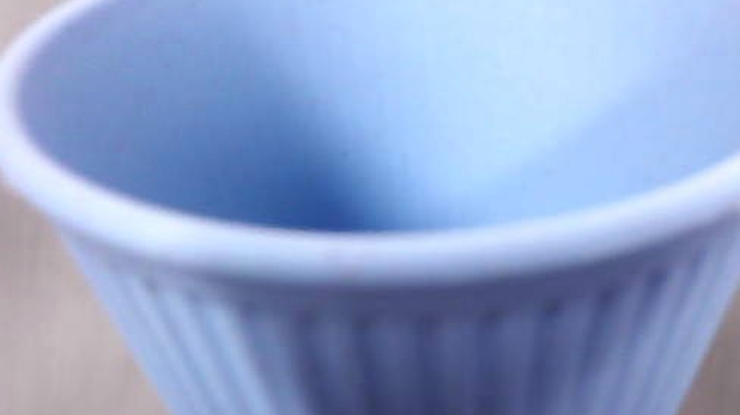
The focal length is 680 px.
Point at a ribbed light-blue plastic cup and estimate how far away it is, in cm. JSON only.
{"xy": [413, 206], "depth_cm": 12.1}
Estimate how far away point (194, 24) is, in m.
0.09
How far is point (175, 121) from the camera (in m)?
0.09
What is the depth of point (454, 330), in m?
0.05
